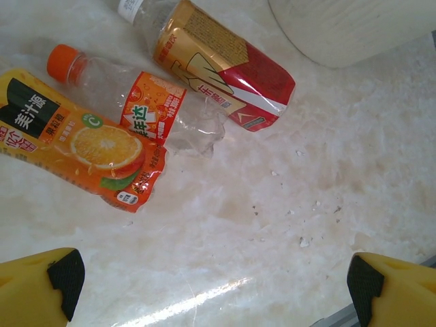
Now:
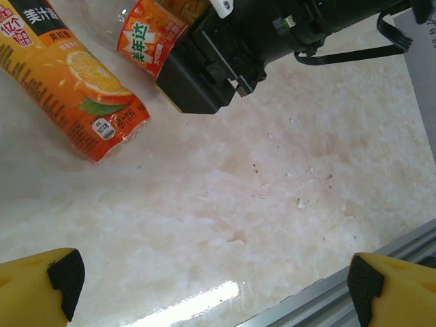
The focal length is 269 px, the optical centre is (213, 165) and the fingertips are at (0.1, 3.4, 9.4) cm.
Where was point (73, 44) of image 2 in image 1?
[70, 127]
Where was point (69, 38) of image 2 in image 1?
[63, 121]
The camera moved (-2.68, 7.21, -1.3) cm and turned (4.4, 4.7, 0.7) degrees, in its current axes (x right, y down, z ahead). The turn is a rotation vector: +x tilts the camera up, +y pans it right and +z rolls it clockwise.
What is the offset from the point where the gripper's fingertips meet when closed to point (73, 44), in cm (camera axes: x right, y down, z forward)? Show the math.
In image 1: (70, 127)
Lens distortion: small
Without the rotation = (70, 127) rotated by (-4.4, -4.7, -0.7) degrees = (41, 149)
Shift in y = 149 − 44 = 105 px
Pixels from centre = 149 − 165 = -16 px
Depth = (focal length × move down − pixels from centre × move ahead) ÷ shift = (269 × 7.21 − (-16) × (-1.3)) ÷ 105 = (1939.49 − 20.8) ÷ 105 = 1918.69 ÷ 105 = 18.3 cm
Right of the camera ≈ -9.7 cm
Down from the camera ≈ -8.4 cm
From the fingertips = (right, down, depth) − fingertips = (-9.7, -8.4, 18.3) − (0.1, 3.4, 9.4) = (-9.8, -11.8, 8.9) cm
Would the fingertips close on that exact spot? no
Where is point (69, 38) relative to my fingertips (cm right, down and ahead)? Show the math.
In image 1: (63, 121)
Lens distortion: small
Without the rotation = (63, 121) rotated by (-4.4, -4.7, -0.7) degrees = (34, 142)
Shift in y = 142 − 38 = 104 px
Pixels from centre = 142 − 165 = -23 px
Depth = (focal length × move down − pixels from centre × move ahead) ÷ shift = (269 × 7.21 − (-23) × (-1.3)) ÷ 104 = (1939.49 − 29.9) ÷ 104 = 1909.59 ÷ 104 = 18.4 cm
Right of the camera ≈ -10.0 cm
Down from the camera ≈ -8.8 cm
From the fingertips = (right, down, depth) − fingertips = (-10.0, -8.8, 18.4) − (0.1, 3.4, 9.4) = (-10.1, -12.2, 9.0) cm
Would the fingertips close on that exact spot? no
